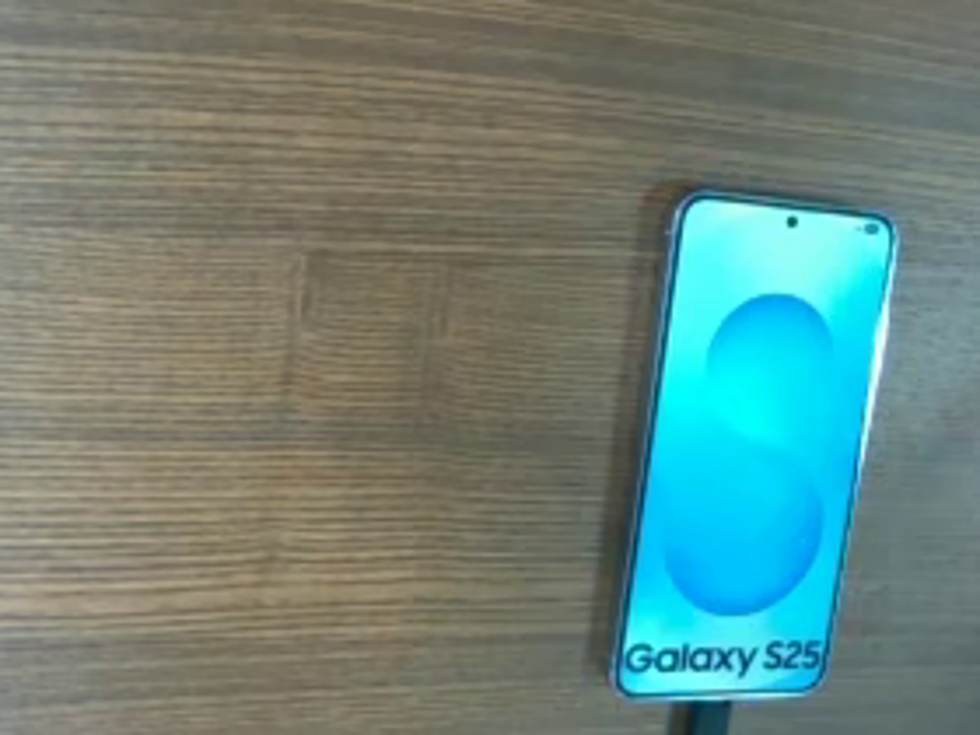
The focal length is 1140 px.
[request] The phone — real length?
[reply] Roughly 0.146 metres at its longest.
